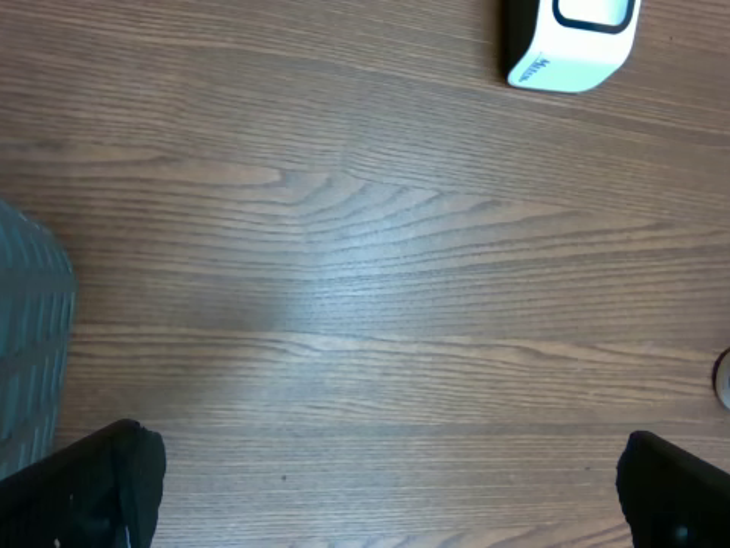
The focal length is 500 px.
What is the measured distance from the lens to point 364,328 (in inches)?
15.46

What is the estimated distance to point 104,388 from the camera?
349mm

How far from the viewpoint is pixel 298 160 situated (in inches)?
15.03

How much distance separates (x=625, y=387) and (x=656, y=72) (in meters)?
0.304

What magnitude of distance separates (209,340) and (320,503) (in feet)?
0.501

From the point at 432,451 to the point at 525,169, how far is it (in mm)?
254

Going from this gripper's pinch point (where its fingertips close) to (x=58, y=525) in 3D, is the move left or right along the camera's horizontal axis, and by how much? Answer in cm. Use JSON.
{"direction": "left", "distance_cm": 4.7}

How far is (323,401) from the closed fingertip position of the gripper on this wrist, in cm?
29.9

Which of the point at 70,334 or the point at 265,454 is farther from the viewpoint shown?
the point at 265,454

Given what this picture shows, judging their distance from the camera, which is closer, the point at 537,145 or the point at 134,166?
the point at 134,166

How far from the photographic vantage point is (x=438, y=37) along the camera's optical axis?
0.410 m

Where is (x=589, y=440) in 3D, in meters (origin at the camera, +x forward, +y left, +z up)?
(0.442, -0.205, -0.152)

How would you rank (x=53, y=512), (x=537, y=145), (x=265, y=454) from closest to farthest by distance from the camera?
1. (x=53, y=512)
2. (x=265, y=454)
3. (x=537, y=145)

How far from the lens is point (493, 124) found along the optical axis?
0.421 metres

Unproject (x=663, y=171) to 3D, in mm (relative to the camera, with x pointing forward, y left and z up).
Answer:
(464, -289, 99)

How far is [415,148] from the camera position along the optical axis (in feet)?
1.326

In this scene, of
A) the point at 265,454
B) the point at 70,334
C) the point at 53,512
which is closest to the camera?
the point at 53,512

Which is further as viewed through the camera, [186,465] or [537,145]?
[537,145]

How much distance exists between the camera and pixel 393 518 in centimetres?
39.7

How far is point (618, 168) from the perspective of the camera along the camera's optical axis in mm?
452

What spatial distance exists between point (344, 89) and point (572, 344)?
0.296 m

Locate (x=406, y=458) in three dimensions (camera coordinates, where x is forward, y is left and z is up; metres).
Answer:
(0.400, -0.034, -0.150)

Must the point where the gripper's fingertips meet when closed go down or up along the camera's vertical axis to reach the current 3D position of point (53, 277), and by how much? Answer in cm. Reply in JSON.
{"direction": "up", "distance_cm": 3.2}

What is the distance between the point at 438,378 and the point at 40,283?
0.933ft

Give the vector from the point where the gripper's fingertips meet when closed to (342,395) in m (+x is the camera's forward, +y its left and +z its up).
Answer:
(0.293, 0.020, -0.061)

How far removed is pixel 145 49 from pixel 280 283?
193mm

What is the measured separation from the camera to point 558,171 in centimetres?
43.6
